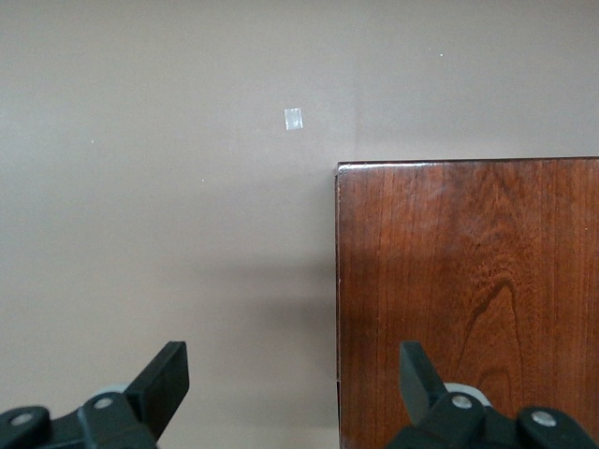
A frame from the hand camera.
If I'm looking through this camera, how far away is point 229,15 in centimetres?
52.6cm
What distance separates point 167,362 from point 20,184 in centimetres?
61.3cm
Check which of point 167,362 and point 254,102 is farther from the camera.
point 254,102
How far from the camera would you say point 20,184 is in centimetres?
57.9cm
